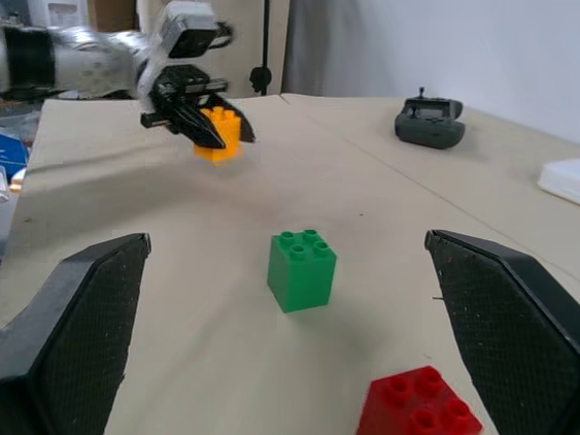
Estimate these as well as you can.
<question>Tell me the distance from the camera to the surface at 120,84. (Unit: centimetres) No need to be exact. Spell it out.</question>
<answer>Thirty-eight centimetres.</answer>
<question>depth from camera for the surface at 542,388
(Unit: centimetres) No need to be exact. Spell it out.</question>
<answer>Seven centimetres.</answer>
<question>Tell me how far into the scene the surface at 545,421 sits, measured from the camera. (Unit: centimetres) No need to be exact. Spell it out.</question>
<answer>Seven centimetres.</answer>
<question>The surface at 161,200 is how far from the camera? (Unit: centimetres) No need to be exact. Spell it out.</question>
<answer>Thirty-six centimetres.</answer>
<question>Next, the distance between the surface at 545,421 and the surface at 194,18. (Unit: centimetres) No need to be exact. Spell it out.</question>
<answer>Thirty-six centimetres.</answer>
